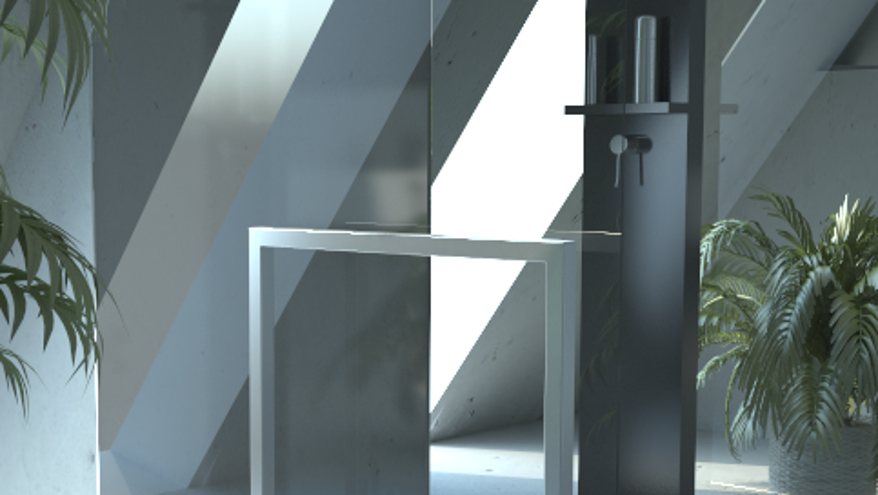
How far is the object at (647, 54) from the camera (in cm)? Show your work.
Edges: (646, 14), (645, 104)
Actual size ≈ 18.0 cm
Size in pixels = √((646 - 645)² + (104 - 14)²) = 90 px
Focal length ≈ 1610 px
Depth = focal length · actual size / size in pixels = 1610 · 18.0 / 90 = 322.0 cm
